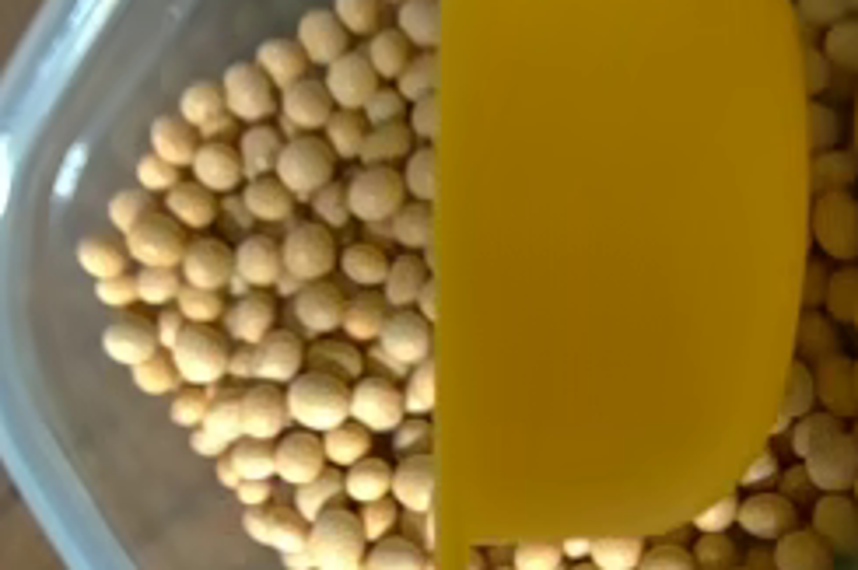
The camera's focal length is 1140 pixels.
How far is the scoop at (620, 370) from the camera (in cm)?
10.2
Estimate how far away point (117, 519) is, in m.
0.15
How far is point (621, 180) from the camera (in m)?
0.09
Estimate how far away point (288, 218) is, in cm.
15.2
